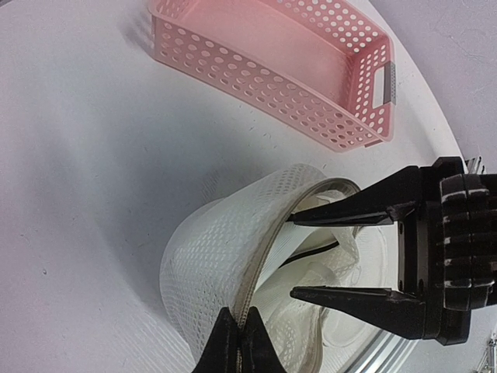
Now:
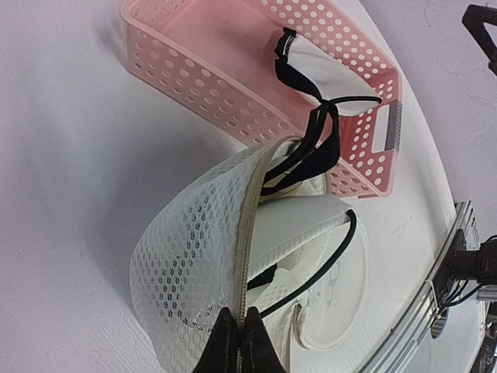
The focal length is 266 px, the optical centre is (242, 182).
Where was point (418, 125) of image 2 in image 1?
[419, 87]
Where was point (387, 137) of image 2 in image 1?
[385, 93]
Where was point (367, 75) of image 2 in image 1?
[362, 44]
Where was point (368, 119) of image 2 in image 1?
[367, 81]
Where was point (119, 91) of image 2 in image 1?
[150, 76]
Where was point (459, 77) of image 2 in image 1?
[452, 38]
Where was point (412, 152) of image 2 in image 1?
[416, 112]
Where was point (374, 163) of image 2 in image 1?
[376, 116]
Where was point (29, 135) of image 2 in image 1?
[75, 119]
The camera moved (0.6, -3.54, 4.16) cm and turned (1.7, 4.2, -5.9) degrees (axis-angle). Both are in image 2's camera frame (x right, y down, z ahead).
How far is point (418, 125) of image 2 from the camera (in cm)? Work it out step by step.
Same point in image 1: (419, 87)
Lens distortion: too large to triangulate
Depth by eye ~ 46.1 cm
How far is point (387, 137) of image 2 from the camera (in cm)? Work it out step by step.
Same point in image 1: (385, 93)
Lens distortion: too large to triangulate
Depth by eye ~ 27.0 cm
